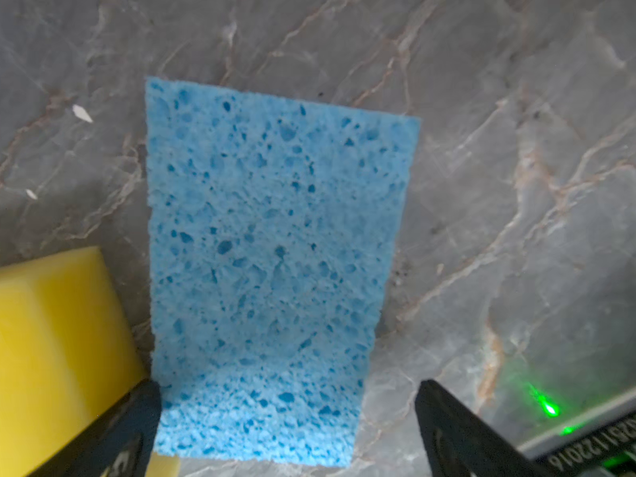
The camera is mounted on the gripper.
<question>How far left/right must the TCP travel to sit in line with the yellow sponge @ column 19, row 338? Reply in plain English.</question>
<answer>For the yellow sponge @ column 19, row 338: 7.3 cm left.</answer>
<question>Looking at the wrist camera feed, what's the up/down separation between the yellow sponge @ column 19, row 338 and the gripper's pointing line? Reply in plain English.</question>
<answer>A correction of 3.1 cm up.</answer>
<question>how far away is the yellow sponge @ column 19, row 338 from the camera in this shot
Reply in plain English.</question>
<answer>Around 7.4 cm.</answer>
